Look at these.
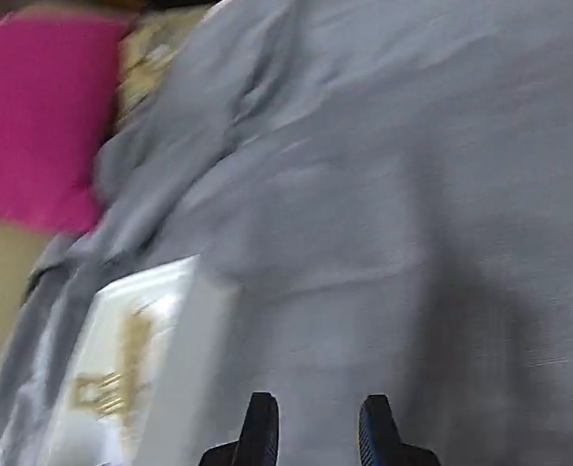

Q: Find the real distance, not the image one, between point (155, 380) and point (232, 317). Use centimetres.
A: 7.4
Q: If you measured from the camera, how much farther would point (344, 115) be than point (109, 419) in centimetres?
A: 8.2
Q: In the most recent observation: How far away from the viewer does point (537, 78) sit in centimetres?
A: 30.7
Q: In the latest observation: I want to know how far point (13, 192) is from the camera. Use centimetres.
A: 50.2
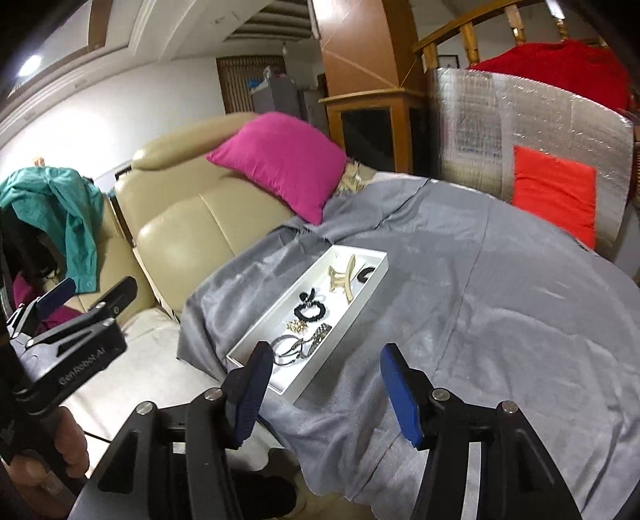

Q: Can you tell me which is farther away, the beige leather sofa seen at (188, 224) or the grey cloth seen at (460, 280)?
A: beige leather sofa
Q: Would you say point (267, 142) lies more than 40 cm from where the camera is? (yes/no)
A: yes
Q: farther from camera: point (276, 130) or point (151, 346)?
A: point (276, 130)
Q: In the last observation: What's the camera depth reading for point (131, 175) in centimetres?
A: 57.0
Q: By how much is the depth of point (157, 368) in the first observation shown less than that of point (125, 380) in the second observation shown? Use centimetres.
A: 8.7
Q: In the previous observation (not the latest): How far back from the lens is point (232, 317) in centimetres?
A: 32.4
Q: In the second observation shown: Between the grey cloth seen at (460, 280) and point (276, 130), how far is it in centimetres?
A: 66.3
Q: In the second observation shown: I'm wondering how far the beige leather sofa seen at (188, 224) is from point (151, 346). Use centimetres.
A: 33.7
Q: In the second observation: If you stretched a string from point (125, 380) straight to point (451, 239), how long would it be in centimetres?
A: 87.4
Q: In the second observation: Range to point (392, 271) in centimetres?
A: 51.7
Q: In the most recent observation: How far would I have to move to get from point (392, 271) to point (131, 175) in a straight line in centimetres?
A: 85.6
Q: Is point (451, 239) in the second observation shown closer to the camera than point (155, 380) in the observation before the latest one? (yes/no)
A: no
